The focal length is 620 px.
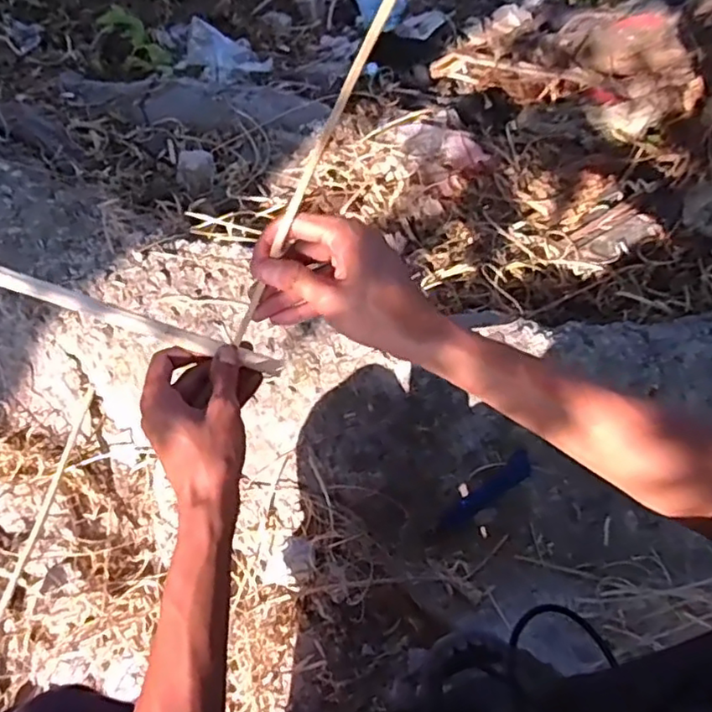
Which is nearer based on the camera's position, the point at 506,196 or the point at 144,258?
the point at 144,258

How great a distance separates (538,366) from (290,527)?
1.628ft

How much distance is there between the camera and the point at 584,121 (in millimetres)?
1348

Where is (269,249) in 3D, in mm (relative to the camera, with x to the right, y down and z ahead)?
(-63, -76, 454)

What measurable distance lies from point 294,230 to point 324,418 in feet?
1.333

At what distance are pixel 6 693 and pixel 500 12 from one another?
1.876 m

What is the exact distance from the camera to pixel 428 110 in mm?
1338

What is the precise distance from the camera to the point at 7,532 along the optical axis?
79.0 cm

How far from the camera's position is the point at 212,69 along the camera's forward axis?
1.581 metres

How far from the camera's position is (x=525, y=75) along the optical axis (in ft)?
4.475

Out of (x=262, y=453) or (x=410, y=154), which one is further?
(x=410, y=154)

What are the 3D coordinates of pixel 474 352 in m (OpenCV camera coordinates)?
(0.078, -0.001, 0.420)

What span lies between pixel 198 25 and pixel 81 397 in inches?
45.02

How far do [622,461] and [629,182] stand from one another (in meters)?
0.893

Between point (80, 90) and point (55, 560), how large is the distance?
1052mm

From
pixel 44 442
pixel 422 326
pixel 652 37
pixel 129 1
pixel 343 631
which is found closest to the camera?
pixel 422 326

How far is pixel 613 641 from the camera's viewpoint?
749 mm

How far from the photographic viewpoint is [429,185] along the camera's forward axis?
48.12 inches

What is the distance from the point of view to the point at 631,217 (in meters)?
1.156

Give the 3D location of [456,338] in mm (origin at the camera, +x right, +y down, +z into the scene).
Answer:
(67, -11, 423)

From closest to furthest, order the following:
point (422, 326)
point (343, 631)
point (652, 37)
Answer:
point (422, 326) < point (343, 631) < point (652, 37)

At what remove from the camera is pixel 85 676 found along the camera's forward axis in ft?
2.346

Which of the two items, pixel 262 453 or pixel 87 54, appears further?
pixel 87 54
